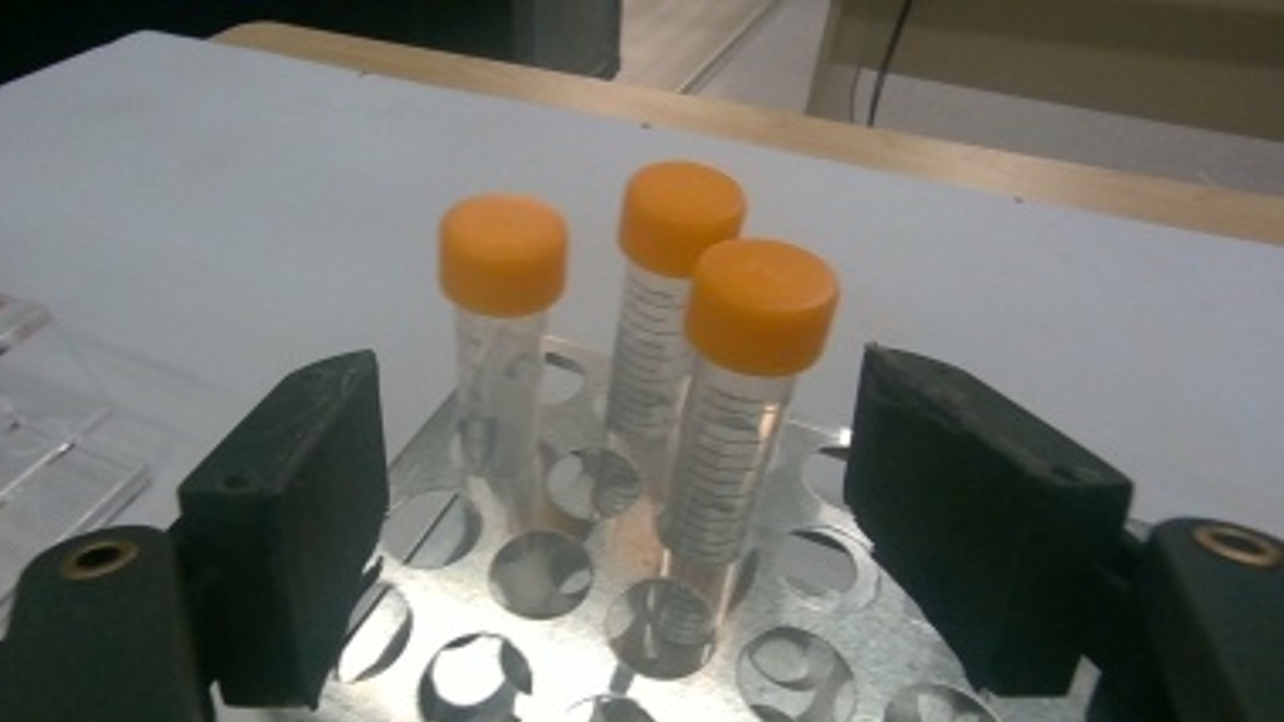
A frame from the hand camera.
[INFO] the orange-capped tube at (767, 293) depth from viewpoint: 4.0 in
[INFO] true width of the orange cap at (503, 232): 0.8 in
